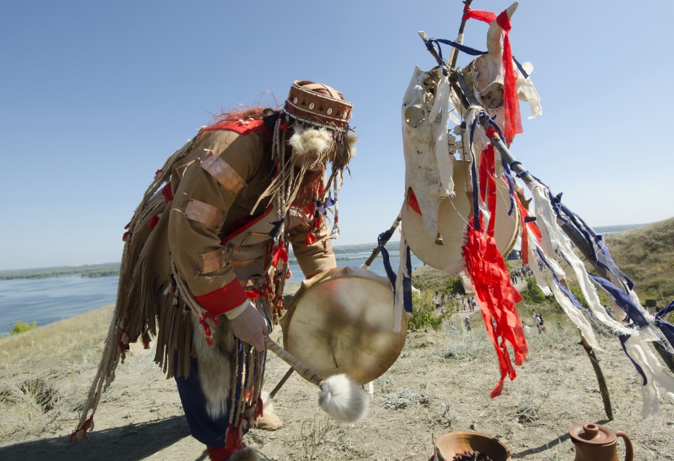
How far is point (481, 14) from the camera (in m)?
1.613
